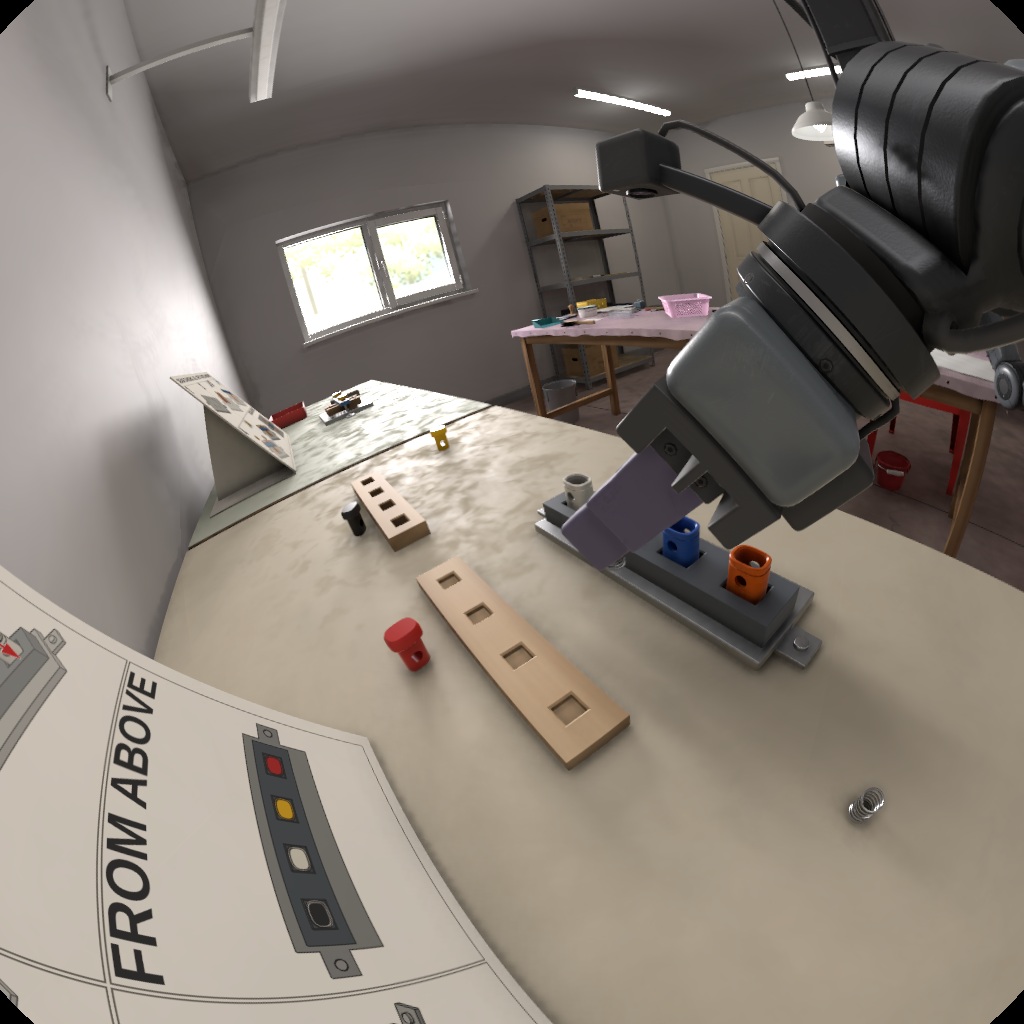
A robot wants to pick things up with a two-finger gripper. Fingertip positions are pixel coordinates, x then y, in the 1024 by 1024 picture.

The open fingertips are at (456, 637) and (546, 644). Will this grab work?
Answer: No

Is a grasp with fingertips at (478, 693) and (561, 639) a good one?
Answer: Yes

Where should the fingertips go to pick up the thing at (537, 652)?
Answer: [[457, 666], [538, 617]]

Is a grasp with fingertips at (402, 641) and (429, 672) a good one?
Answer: Yes

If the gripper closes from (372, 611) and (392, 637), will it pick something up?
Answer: No

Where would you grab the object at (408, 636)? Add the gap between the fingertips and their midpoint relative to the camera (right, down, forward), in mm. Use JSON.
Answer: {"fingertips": [[386, 672], [445, 641]], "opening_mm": 44, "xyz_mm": [-62, 94, 257]}

